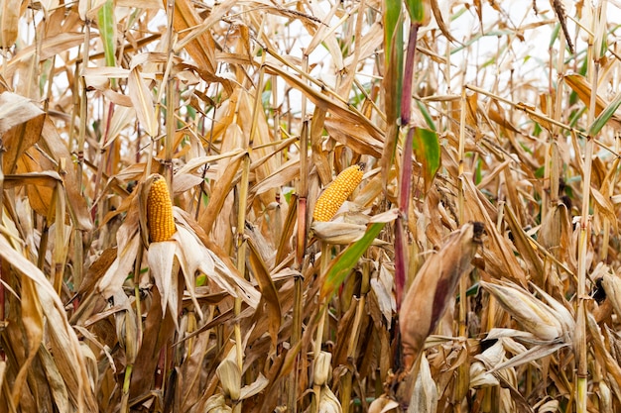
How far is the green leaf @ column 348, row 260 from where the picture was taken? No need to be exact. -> 1.90 m
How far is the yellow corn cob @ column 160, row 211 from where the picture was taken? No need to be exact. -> 1.98 m
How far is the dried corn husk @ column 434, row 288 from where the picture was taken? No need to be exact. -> 1.73 m
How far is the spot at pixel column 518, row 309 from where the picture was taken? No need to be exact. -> 2.13 m
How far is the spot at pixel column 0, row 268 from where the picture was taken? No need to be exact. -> 2.01 m
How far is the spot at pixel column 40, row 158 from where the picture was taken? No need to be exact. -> 2.31 m
